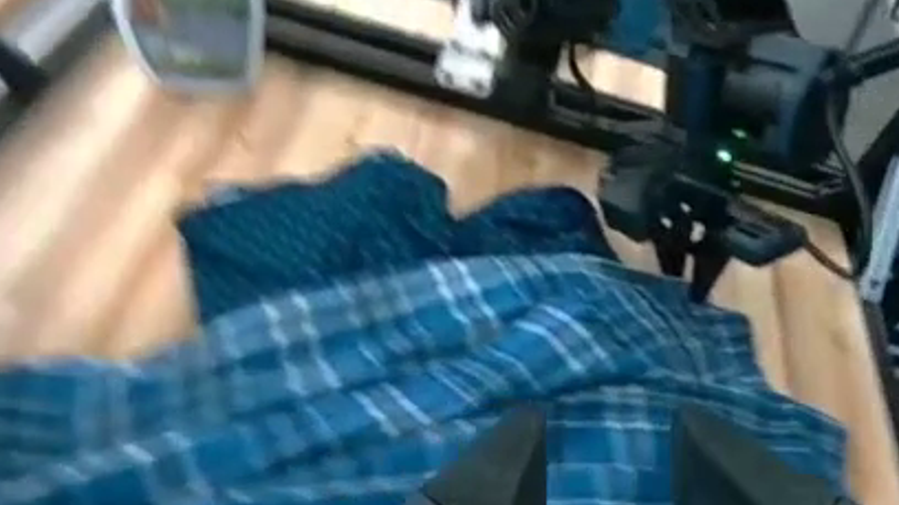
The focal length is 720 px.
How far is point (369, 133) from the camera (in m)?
0.627
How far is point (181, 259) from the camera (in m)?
0.495
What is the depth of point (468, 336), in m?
0.462
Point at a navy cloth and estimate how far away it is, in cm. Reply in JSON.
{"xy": [298, 234], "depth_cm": 50.5}
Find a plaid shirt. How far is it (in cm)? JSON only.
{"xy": [206, 461], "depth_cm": 34.3}
